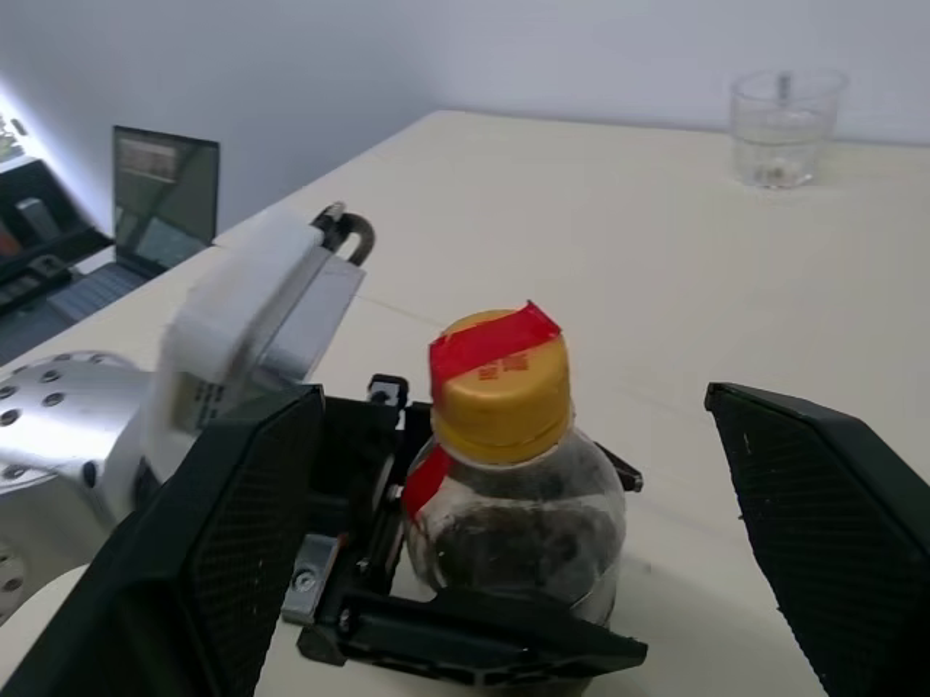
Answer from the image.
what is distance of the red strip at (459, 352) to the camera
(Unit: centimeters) Roughly 11.8 cm.
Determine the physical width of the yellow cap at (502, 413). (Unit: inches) Roughly 1.2 in.
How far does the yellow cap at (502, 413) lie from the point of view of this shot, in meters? Roughly 0.109 m.
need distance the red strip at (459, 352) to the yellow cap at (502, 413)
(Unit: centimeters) Roughly 1.7 cm.
